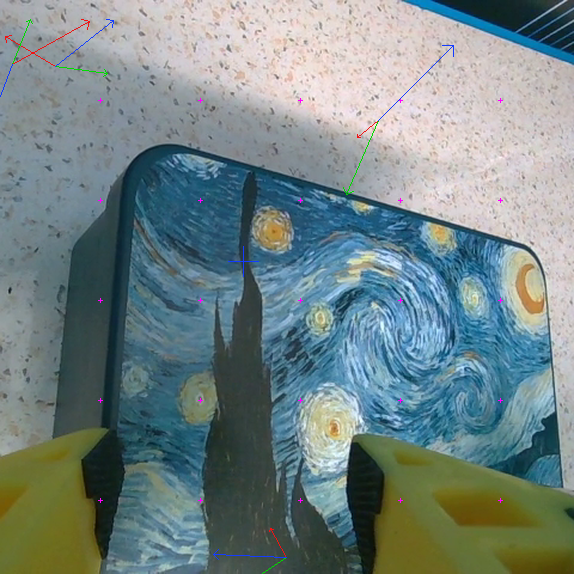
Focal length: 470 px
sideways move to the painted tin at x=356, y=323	3.5 cm to the right
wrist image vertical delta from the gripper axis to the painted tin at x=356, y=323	0.4 cm up
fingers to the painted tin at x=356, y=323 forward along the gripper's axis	4.6 cm
